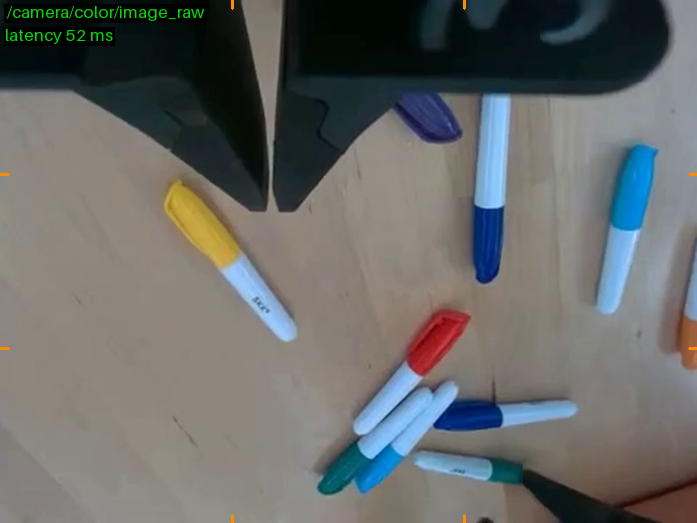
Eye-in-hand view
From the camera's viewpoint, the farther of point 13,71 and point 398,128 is point 398,128.
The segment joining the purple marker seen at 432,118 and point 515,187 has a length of 58 millimetres.
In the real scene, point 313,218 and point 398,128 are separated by 50 millimetres, point to point.
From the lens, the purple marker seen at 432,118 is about 180 millimetres away.
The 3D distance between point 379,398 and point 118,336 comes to 134 millimetres.
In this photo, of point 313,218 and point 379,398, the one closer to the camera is point 313,218.
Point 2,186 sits 166 millimetres from the camera.
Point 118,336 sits 207 millimetres from the camera.
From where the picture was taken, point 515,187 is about 214 millimetres away.
